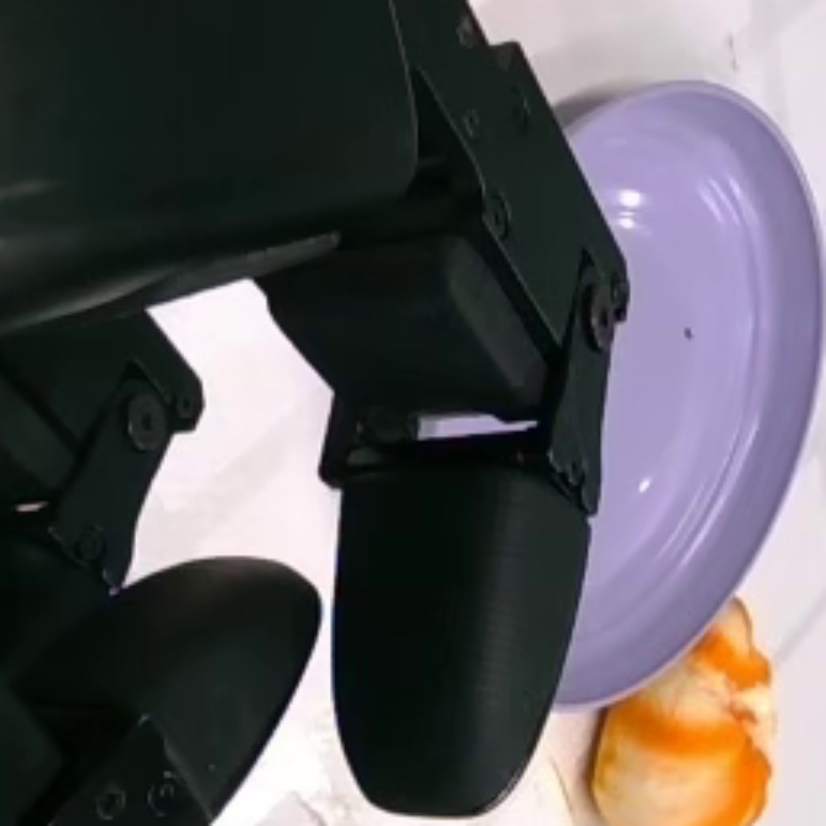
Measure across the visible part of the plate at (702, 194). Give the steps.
Actual span: about 18.9 cm
Opposite edges: (688, 644), (700, 84)
Apparent span = sqrt((700 - 688)^2 + (644 - 84)^2) = 560 px
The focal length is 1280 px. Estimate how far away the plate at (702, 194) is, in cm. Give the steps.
Distance from the camera = focal length * actual span / apparent span = 1280 * 18.9 / 560 = 43.2 cm
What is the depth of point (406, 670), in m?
0.130
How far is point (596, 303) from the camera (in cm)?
14.0
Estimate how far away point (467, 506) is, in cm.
12.9
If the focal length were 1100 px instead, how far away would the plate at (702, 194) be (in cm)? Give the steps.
Distance from the camera = focal length * actual span / apparent span = 1100 * 18.9 / 560 = 37.1 cm
